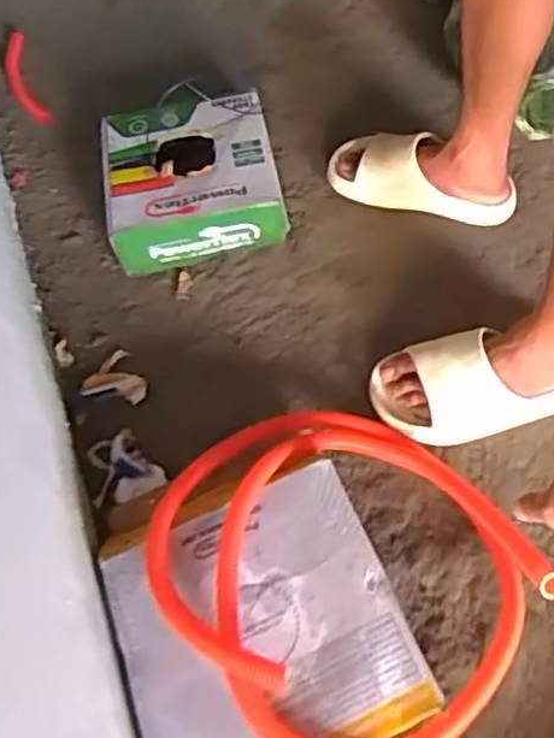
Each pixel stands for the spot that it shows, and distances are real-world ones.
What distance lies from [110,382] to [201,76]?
0.523 meters

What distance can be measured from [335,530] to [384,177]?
459mm

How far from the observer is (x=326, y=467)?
2.698ft

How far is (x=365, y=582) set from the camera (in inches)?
30.12

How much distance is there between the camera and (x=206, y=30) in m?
1.223

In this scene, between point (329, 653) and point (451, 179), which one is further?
point (451, 179)

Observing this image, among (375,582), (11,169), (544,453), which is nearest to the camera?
(375,582)

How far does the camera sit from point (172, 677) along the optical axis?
0.747 metres

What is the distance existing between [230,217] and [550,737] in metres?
0.654

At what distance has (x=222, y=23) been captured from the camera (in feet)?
4.005

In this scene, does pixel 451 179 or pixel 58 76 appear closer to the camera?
pixel 451 179

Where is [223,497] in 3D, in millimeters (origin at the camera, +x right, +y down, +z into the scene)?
(-54, 126, 831)

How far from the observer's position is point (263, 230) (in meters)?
0.979

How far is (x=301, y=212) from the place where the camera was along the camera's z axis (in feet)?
3.428

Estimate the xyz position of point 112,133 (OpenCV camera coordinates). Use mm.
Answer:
(-233, -336, 1031)

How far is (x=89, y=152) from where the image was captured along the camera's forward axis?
3.765 ft

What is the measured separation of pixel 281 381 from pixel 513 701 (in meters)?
0.412

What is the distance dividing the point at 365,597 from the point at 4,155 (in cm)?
82.7

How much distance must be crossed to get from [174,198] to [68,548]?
1.489 ft

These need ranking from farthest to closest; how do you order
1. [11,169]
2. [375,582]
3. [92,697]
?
1. [11,169]
2. [375,582]
3. [92,697]

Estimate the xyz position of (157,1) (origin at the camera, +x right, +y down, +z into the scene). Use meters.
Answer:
(-0.219, -0.666, 1.273)

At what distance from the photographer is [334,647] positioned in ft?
2.441

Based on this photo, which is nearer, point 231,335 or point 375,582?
point 375,582
